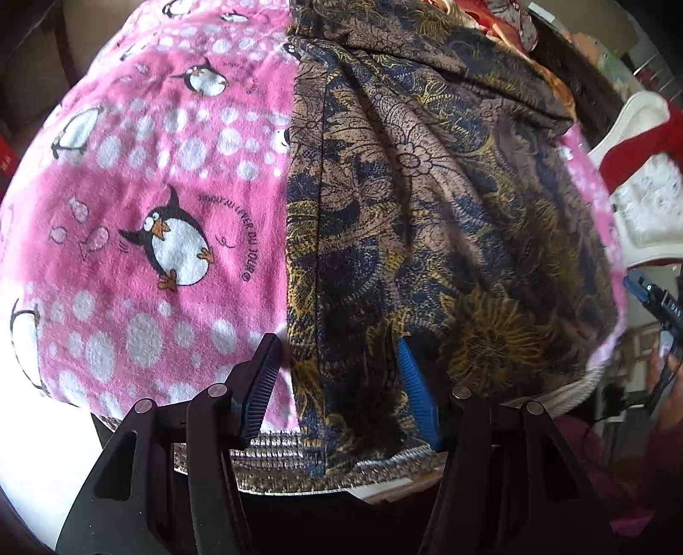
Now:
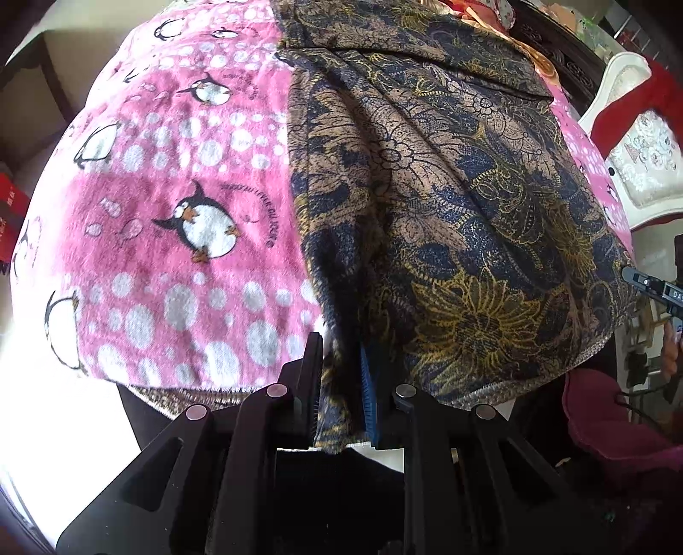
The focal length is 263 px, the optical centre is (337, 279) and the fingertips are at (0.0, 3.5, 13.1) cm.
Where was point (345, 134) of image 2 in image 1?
[362, 140]
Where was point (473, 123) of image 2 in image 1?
[483, 134]
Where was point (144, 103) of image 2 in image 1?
[133, 87]
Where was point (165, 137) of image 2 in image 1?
[147, 129]
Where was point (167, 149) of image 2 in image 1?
[146, 144]
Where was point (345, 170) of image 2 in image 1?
[358, 186]
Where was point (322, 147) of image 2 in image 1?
[336, 155]
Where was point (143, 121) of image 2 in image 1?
[126, 108]
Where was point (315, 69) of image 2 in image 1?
[335, 63]
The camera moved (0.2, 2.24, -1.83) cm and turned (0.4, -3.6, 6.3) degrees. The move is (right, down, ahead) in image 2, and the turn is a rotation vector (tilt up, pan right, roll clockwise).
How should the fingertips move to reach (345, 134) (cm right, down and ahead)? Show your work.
Same point in image 1: (362, 140)
Lens distortion: too large to triangulate
Estimated depth ≈ 15.5 cm
Right of the camera ≈ 0.5 cm
Down from the camera ≈ -9.6 cm
From the fingertips = (right, down, depth) - fingertips = (0.5, -9.6, 15.5) - (0.0, 3.5, 13.1) = (0.5, -13.1, 2.4) cm
Between the fingers? no
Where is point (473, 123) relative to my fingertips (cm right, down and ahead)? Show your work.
Same point in image 1: (483, 134)
Lens distortion: too large to triangulate
Estimated depth ≈ 18.9 cm
Right of the camera ≈ 12.6 cm
Down from the camera ≈ -14.4 cm
From the fingertips = (right, down, depth) - fingertips = (12.6, -14.4, 18.9) - (0.0, 3.5, 13.1) = (12.6, -17.9, 5.8) cm
Between the fingers? no
